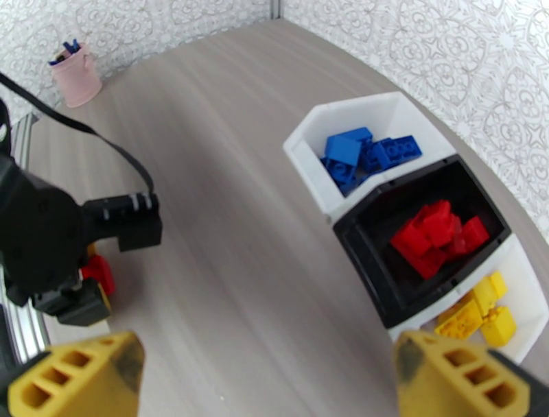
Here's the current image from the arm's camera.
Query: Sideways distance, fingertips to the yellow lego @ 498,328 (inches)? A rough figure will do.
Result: 10in right
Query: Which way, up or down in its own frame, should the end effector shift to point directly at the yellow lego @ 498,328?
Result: down
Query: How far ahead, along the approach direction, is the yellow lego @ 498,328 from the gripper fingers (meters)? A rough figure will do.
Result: 0.08m
